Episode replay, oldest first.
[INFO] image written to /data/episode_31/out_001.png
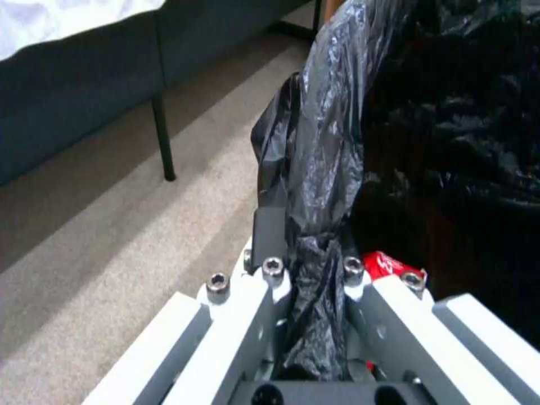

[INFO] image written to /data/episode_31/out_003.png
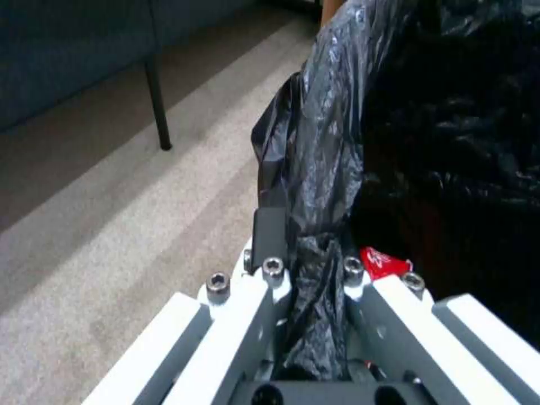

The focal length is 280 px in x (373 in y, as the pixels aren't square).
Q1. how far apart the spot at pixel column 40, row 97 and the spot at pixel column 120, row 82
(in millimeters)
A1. It comes to 492 mm.

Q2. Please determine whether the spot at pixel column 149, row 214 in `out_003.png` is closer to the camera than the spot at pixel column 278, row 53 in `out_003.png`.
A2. Yep.

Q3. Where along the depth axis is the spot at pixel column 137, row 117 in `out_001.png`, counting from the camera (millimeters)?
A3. 838 mm, roughly.

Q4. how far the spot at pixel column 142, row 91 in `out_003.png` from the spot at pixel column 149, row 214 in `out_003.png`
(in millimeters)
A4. 407 mm or so.

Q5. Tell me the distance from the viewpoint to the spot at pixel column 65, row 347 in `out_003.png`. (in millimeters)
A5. Approximately 397 mm.

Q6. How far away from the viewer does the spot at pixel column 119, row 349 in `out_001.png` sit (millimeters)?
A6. About 438 mm from the camera.

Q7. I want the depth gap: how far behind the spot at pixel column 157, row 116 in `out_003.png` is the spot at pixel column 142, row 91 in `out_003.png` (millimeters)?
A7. Estimated 182 mm.

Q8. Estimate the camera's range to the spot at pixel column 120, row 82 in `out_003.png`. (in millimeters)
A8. I'd estimate 848 mm.

